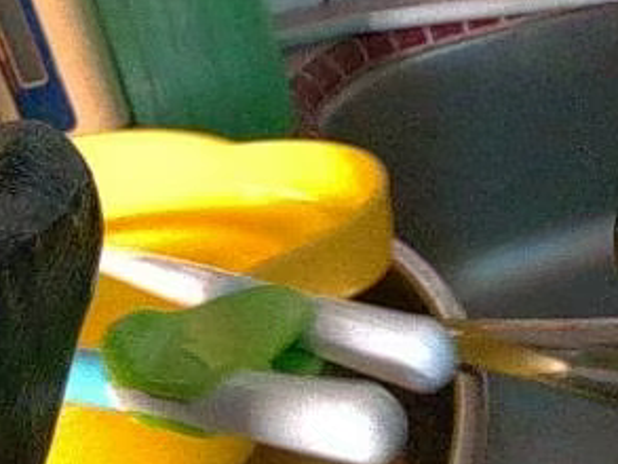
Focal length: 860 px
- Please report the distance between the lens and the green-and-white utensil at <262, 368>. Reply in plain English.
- I'd estimate 11.7 cm.
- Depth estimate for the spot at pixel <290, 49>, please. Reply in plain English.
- Approximately 41.5 cm.
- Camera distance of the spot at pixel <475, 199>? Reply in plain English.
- Maybe 43.8 cm.
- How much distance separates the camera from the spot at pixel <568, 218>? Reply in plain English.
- The camera is 45.6 cm from the spot at pixel <568, 218>.
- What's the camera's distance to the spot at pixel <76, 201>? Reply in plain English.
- Around 9.0 cm.
